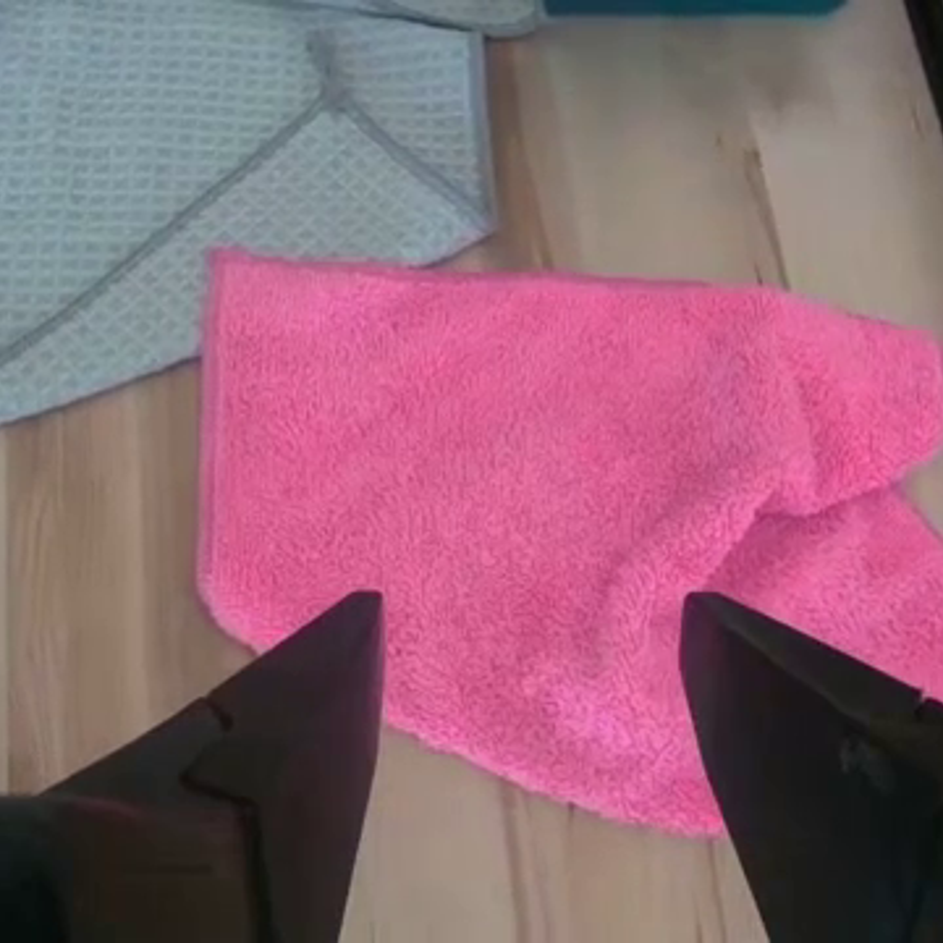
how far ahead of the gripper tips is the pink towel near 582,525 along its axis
Around 18.8 centimeters
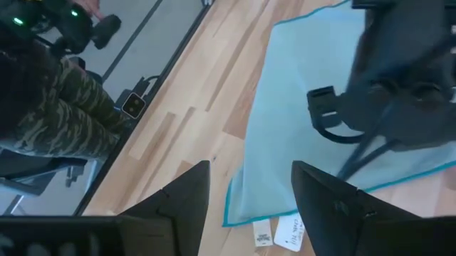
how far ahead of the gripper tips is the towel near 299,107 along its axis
Around 27.8 centimeters
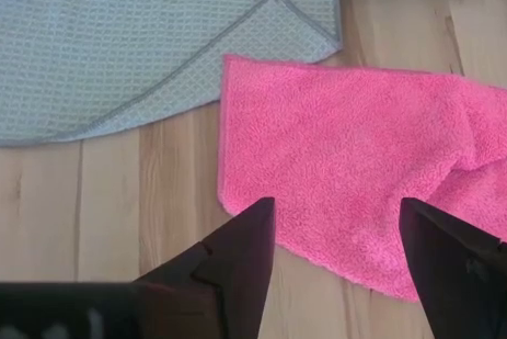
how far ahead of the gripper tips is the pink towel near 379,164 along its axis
Around 19.1 centimeters
